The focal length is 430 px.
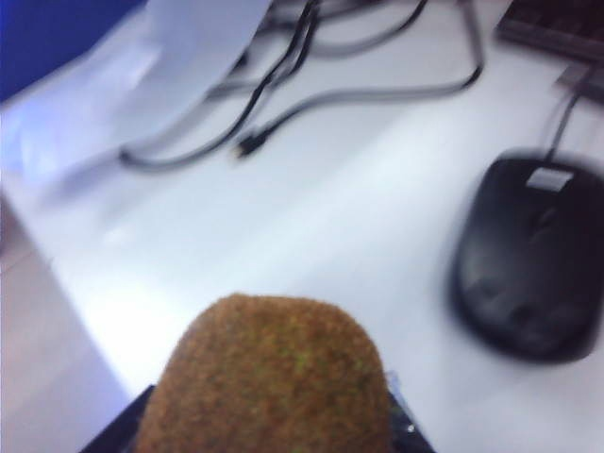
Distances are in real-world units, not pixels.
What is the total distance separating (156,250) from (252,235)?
2.14 inches

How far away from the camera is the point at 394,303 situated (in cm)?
20.0

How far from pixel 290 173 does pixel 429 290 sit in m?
0.105

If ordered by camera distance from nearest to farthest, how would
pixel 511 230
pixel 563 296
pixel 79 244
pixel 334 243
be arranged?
1. pixel 563 296
2. pixel 511 230
3. pixel 334 243
4. pixel 79 244

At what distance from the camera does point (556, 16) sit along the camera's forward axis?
0.837ft

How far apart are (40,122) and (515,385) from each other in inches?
10.99

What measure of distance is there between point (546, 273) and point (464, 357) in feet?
0.165

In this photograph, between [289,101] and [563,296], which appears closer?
[563,296]

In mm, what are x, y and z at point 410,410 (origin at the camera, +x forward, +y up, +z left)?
(175, -75, -42)

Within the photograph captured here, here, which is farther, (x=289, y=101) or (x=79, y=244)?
(x=289, y=101)

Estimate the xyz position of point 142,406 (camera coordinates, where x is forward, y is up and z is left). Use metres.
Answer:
(0.088, -0.037, 0.034)

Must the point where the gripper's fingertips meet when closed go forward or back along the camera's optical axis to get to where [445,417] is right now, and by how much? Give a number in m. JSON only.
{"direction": "forward", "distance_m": 0.075}

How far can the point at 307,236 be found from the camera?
8.94 inches

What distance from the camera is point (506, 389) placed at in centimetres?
17.3

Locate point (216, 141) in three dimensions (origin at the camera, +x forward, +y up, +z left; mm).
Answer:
(274, 54, 58)

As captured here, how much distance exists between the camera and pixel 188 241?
0.237m

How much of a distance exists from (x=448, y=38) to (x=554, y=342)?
0.226m

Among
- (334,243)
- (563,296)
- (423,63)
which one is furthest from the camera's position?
(423,63)

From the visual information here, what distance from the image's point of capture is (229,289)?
217 mm

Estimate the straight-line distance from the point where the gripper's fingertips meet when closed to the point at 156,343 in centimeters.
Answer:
13.0

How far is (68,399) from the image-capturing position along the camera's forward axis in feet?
0.655

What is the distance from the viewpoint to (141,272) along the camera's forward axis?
231 millimetres

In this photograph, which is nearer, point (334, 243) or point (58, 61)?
point (334, 243)

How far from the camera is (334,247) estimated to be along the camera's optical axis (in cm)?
22.1

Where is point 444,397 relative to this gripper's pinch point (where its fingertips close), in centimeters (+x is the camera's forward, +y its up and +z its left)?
(7.9, -3.3, -6.5)

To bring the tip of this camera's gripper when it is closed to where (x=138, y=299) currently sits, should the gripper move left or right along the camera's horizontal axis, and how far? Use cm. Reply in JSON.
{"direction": "left", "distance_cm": 7.8}

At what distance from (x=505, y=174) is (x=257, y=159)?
13.9cm
